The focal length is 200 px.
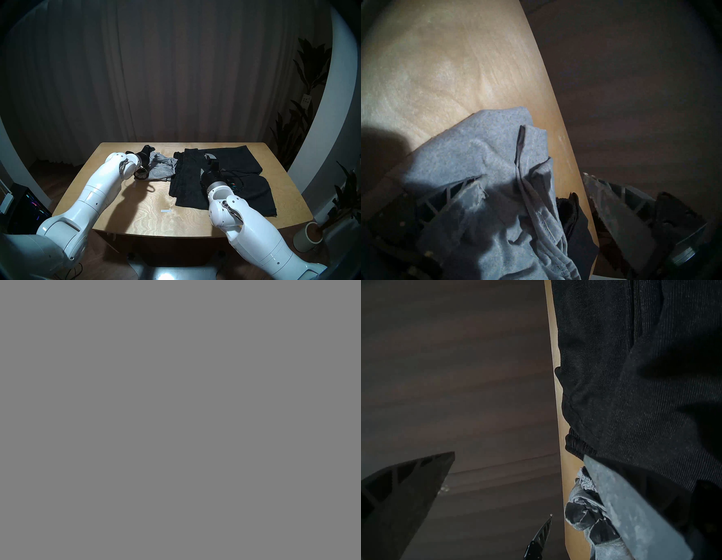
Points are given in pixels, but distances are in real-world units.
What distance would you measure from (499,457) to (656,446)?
3.331 feet

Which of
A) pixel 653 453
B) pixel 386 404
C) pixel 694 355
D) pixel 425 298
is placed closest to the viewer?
pixel 694 355

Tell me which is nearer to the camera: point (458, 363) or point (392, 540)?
point (392, 540)

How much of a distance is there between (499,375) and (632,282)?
2.758 feet

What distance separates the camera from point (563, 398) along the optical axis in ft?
1.236

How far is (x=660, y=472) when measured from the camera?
161 mm

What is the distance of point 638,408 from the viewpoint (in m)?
0.163

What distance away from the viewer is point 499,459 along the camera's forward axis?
1113 mm

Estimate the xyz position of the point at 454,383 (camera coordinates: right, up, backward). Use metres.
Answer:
(-0.408, 0.168, -0.887)

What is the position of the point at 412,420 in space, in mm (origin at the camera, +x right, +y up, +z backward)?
(-637, -13, -902)

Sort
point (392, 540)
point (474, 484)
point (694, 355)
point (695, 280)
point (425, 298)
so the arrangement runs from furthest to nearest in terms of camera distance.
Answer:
point (474, 484) > point (425, 298) > point (694, 355) > point (695, 280) > point (392, 540)

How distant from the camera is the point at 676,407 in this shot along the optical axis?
0.443 ft

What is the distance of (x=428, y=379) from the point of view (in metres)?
0.844

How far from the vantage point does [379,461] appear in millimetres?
939

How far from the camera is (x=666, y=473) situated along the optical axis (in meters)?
0.156

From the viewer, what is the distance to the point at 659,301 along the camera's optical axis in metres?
0.127

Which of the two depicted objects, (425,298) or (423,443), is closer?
(425,298)

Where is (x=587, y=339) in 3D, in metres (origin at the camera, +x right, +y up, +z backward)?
(0.059, 0.101, -0.245)

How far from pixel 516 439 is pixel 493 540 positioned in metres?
0.800

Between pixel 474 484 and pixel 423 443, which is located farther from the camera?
pixel 474 484

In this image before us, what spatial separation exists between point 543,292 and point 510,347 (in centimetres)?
28.8

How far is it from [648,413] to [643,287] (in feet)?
0.309

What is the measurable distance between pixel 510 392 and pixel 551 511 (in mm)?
875
